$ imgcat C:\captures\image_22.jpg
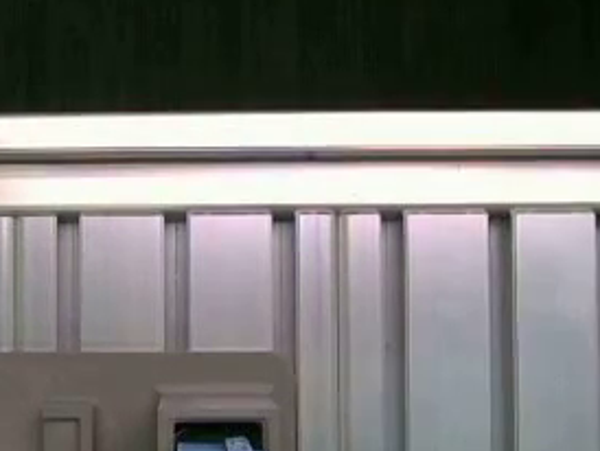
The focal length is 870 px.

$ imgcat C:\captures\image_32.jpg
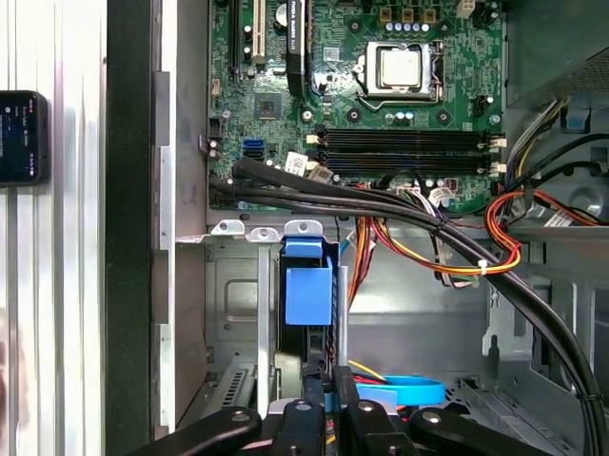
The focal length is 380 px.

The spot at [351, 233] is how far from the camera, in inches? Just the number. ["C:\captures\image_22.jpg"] 12.8
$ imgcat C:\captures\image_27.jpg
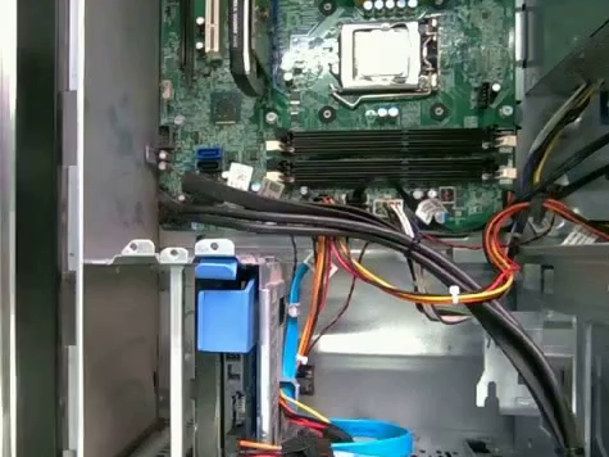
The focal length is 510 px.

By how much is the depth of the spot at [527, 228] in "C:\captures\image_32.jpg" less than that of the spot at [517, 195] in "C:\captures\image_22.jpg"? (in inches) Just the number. 2.6
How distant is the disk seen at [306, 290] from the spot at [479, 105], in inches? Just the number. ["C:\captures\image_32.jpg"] 9.1
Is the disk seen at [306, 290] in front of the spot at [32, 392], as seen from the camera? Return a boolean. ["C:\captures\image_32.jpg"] True
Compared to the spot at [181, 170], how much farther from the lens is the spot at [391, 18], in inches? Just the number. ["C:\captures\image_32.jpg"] 2.2
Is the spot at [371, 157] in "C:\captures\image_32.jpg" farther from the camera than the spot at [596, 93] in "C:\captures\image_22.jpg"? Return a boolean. False
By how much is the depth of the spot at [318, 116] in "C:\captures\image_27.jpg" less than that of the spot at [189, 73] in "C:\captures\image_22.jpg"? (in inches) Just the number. 29.8
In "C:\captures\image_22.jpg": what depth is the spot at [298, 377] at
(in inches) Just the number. 12.5
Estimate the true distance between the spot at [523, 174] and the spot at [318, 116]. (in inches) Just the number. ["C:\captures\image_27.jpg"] 5.5
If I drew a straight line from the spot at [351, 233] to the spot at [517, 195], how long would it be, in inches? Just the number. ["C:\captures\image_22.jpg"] 2.5
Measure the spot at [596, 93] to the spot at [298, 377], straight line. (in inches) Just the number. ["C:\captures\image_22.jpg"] 38.3
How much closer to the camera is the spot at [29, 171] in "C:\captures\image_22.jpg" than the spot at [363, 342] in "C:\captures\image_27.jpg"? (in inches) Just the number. 1.9
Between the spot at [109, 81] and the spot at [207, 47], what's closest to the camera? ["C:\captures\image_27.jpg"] spot at [109, 81]
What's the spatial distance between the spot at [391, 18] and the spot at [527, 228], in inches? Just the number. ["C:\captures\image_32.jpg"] 7.9
